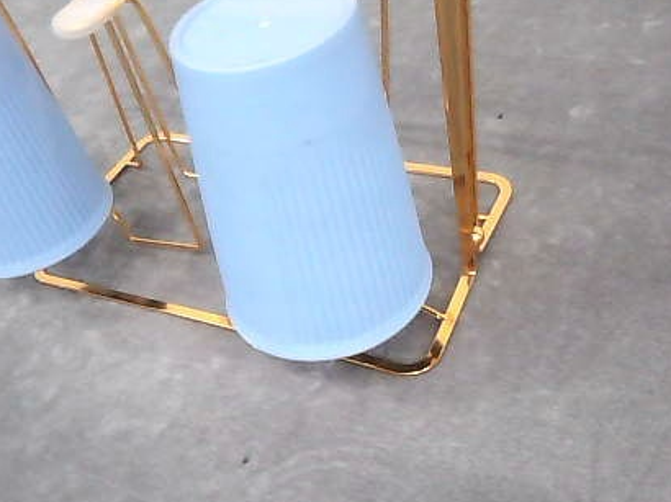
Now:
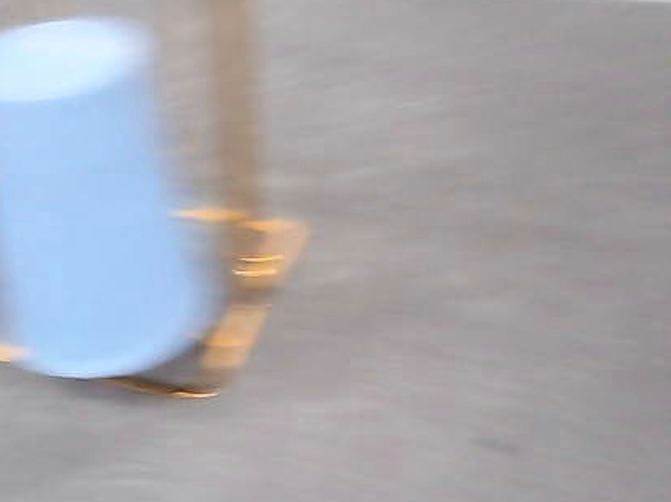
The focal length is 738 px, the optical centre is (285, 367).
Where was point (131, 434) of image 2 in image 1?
[349, 411]
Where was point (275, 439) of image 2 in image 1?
[505, 424]
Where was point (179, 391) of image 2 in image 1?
[398, 368]
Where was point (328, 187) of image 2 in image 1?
[555, 131]
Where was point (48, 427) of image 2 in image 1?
[264, 400]
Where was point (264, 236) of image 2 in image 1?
[483, 191]
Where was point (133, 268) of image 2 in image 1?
[367, 247]
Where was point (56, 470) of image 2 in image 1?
[275, 445]
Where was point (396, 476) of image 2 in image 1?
[651, 475]
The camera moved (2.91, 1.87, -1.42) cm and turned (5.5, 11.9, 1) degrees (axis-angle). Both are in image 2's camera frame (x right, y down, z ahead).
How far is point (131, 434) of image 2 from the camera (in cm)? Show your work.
In image 1: (349, 411)
Lens distortion: small
Corrected for the turn = (349, 411) rotated by (-5.5, -11.9, -1) degrees = (196, 483)
Shift in x = 196 - 131 = 65 px
Pixels from centre = 196 - 285 = -89 px
Depth = (focal length · move right - pixels from centre · move ahead) / shift = (738 · 2.91 - (-89) · (-1.42)) / 65 = (2147.58 - 126.38) / 65 = 2021.2 / 65 = 31.1 cm
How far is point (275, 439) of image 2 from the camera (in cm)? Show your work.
In image 1: (505, 424)
Lens distortion: small
Corrected for the turn = (505, 424) rotated by (-5.5, -11.9, -1) degrees = (349, 490)
Shift in x = 349 - 275 = 74 px
Pixels from centre = 349 - 285 = 64 px
Depth = (focal length · move right - pixels from centre · move ahead) / shift = (738 · 2.91 - 64 · (-1.42)) / 74 = (2147.58 - (-90.88)) / 74 = 2238.46 / 74 = 30.2 cm
